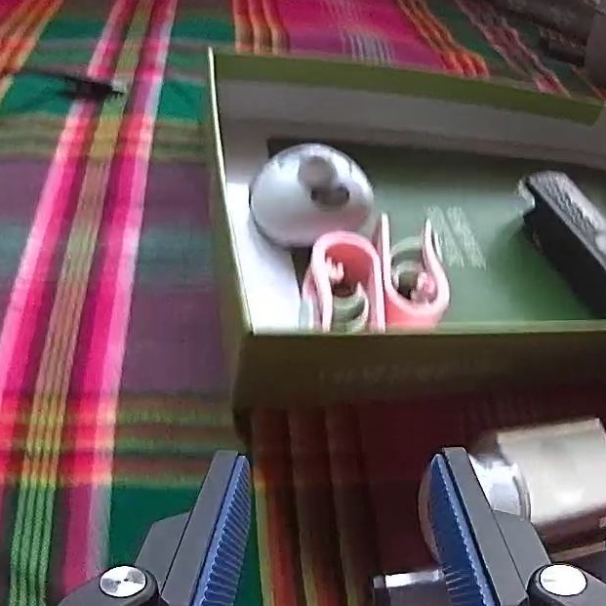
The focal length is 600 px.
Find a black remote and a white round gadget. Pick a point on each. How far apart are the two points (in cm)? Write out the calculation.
Black remote: pixel (578, 240), depth ≈ 22.0 cm
White round gadget: pixel (312, 191), depth ≈ 20.2 cm
Gap across the image ≈ 10.3 cm
Depth gap = 22.0 - 20.2 = 1.8 cm
Total distance = √(gap across the image² + depth gap²) = √(10.3² + 1.8²) = 10.5 cm
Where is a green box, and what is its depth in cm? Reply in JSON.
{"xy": [263, 103], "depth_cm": 24.9}
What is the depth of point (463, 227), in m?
0.24
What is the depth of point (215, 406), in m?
0.16
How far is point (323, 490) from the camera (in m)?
0.16
